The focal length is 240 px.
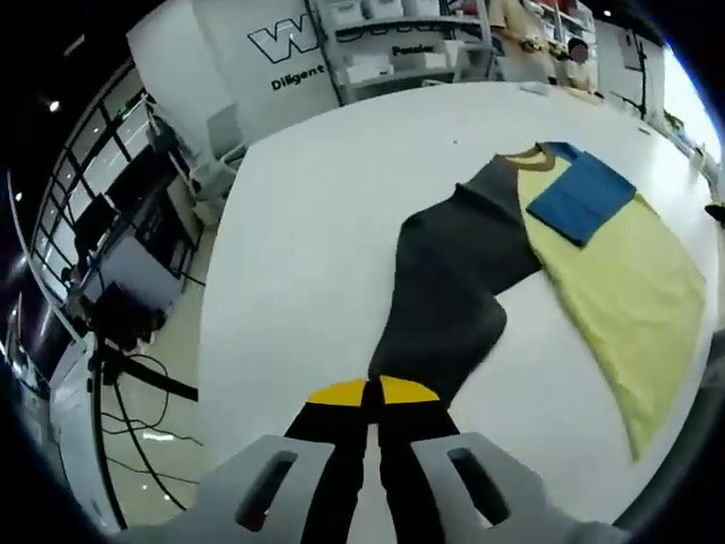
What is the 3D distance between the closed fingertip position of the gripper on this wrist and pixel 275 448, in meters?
0.077

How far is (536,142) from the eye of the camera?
32.0 centimetres

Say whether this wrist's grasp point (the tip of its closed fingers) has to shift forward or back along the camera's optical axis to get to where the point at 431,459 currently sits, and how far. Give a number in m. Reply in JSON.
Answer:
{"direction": "back", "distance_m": 0.076}

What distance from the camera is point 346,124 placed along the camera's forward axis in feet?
1.929

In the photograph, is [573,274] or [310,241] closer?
[573,274]

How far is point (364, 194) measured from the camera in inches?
13.21

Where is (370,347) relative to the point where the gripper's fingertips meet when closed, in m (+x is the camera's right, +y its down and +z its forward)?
(0.005, 0.014, 0.074)

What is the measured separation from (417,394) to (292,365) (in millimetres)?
153

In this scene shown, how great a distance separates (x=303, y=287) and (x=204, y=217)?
229.7 cm

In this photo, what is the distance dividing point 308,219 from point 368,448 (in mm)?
292

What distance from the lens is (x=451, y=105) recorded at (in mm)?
540

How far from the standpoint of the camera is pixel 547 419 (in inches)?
4.69

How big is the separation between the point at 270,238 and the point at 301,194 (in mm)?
103

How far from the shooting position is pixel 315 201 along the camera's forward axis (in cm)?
35.8

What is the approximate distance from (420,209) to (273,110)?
2392 mm

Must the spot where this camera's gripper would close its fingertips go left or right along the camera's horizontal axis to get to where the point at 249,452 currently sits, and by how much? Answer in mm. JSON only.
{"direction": "left", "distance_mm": 31}

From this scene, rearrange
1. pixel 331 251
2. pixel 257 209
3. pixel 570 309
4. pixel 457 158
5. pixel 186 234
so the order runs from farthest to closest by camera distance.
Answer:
1. pixel 186 234
2. pixel 257 209
3. pixel 457 158
4. pixel 331 251
5. pixel 570 309

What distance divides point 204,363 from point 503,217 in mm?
394

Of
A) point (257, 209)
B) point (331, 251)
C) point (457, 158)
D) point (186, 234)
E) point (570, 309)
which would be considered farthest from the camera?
point (186, 234)

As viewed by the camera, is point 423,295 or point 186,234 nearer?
point 423,295

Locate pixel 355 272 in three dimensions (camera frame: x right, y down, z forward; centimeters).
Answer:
(-1.3, 0.1, 25.2)

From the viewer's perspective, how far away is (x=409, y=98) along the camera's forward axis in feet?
2.180

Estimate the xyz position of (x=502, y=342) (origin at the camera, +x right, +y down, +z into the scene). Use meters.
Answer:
(0.111, 0.059, 0.170)

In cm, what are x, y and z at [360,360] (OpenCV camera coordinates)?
(-0.6, 7.5, 19.4)

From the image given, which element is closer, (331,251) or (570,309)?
(570,309)

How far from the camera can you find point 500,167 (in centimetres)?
30.1

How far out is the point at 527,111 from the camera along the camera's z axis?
46.2 cm
